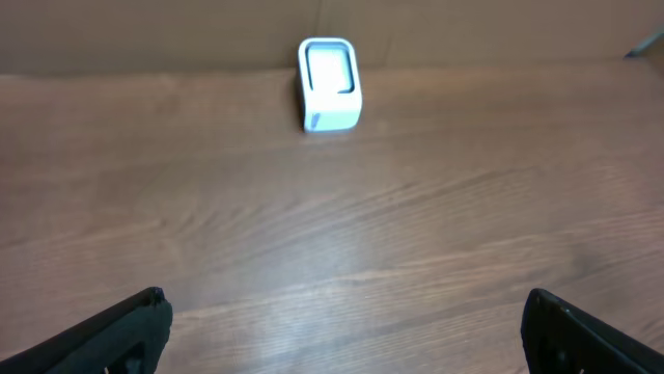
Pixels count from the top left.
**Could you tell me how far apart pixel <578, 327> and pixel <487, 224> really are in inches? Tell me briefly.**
About 20 inches, straight-line.

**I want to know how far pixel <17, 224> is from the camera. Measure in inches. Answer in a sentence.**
It's 16 inches away.

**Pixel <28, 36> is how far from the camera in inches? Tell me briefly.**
Somewhere near 18 inches.

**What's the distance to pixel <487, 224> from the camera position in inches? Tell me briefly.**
About 21 inches from the camera.

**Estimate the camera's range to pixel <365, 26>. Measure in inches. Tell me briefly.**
22 inches.

